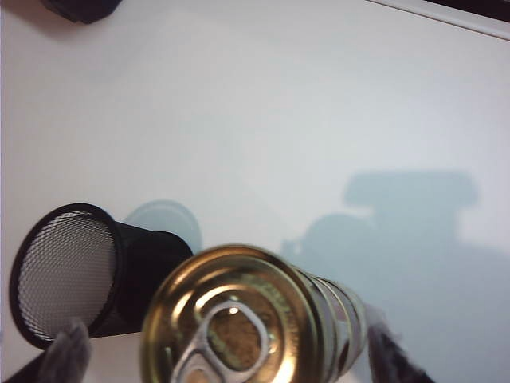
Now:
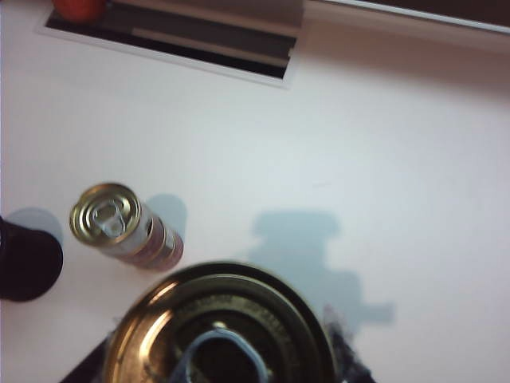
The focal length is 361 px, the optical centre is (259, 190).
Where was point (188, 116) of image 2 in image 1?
[412, 103]
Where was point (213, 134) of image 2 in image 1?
[453, 142]
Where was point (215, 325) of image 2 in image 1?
moved
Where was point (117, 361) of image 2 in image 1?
on the gripper
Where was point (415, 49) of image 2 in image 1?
out of view
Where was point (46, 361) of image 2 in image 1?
out of view
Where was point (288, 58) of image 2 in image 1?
out of view
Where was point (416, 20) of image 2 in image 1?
out of view
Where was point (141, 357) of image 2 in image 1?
moved
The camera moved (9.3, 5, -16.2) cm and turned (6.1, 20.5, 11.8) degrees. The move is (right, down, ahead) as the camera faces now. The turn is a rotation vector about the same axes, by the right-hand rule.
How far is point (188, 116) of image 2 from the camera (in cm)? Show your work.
In image 1: (412, 103)
Lens distortion: small
Corrected for the turn = (412, 103) rotated by (-6.1, -20.5, -11.8) degrees = (259, 134)
Shift in x = 259 − 188 = 71 px
Pixels from centre = 259 − 259 = 0 px
Depth = (focal length × move right − pixels from centre × move ahead) / shift = (361 × 9.3 − 0 × (-16.2)) / 71 = (3357.3 − 0) / 71 = 3357.3 / 71 = 47.3 cm
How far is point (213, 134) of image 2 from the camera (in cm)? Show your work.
In image 1: (453, 142)
Lens distortion: small
Corrected for the turn = (453, 142) rotated by (-6.1, -20.5, -11.8) degrees = (299, 162)
Shift in x = 299 − 213 = 86 px
Pixels from centre = 299 − 259 = 40 px
Depth = (focal length × move right − pixels from centre × move ahead) / shift = (361 × 9.3 − 40 × (-16.2)) / 86 = (3357.3 − (-648)) / 86 = 4005.3 / 86 = 46.6 cm
